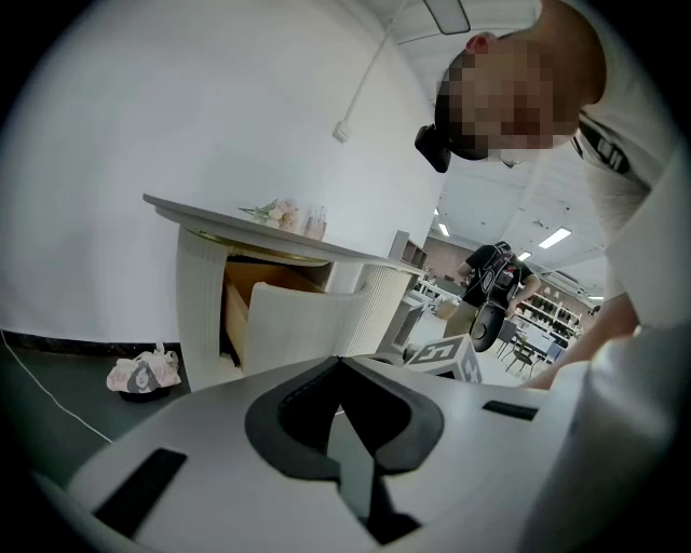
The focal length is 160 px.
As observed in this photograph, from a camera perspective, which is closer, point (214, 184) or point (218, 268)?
point (218, 268)

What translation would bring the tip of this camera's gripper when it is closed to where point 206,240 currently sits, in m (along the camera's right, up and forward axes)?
(-0.217, 0.111, 0.092)

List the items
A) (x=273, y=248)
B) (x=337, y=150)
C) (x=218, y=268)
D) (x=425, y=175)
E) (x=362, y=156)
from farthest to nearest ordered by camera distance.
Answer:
(x=425, y=175) → (x=362, y=156) → (x=337, y=150) → (x=218, y=268) → (x=273, y=248)

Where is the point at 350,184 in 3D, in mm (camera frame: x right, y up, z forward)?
(38, 584, 931)

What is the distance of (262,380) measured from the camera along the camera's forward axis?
0.072 metres

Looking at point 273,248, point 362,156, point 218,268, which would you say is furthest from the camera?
point 362,156

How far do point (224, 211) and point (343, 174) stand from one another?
0.676 meters

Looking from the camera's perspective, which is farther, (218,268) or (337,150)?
(337,150)

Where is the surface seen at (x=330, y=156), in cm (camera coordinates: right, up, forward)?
(-7.2, 65.9, 75.9)

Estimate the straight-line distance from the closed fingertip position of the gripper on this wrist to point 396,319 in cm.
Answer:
157.2

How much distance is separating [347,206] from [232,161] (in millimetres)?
683

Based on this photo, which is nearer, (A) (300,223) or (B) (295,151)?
(B) (295,151)

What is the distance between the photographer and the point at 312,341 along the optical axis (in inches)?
7.78

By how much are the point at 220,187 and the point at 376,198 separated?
100.7cm

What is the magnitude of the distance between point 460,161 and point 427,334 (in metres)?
3.080

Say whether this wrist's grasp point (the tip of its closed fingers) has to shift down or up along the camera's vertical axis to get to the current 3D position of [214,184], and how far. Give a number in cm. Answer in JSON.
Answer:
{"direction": "up", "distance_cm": 41.2}

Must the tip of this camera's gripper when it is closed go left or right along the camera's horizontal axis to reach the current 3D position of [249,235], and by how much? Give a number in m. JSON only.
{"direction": "left", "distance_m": 0.107}

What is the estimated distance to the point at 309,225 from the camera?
2.599 feet

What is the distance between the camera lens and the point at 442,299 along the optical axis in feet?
13.169

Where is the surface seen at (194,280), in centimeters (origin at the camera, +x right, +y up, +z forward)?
(-24.8, -0.4, 21.5)

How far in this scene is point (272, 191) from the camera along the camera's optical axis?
25.61 inches

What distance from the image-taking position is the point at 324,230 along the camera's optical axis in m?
0.857

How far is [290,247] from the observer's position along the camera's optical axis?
0.599ft

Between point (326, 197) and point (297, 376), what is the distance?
933 millimetres

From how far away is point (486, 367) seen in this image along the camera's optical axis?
2.203 metres

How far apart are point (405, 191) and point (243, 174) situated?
138.0 centimetres

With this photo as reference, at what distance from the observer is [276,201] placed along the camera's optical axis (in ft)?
1.832
